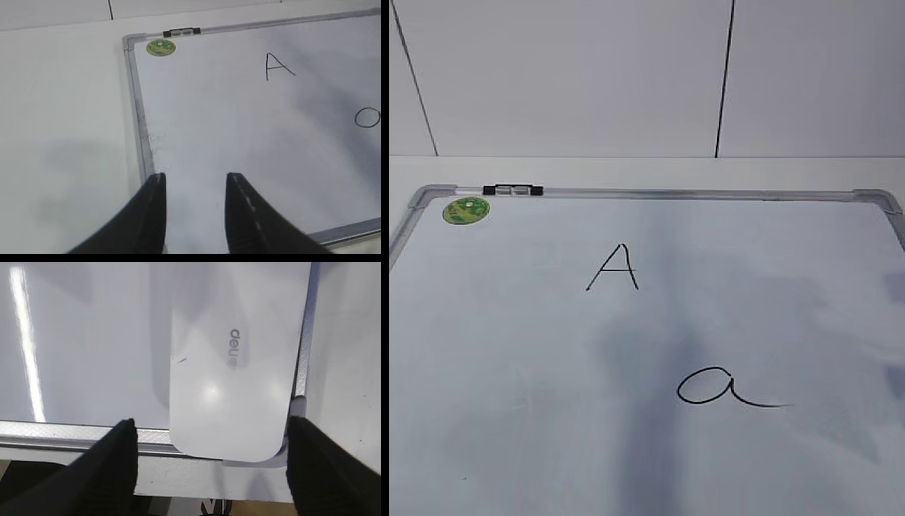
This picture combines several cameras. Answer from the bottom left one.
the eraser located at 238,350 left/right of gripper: right
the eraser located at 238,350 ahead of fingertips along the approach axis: 4.4 centimetres
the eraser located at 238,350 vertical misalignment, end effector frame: 1.8 centimetres up
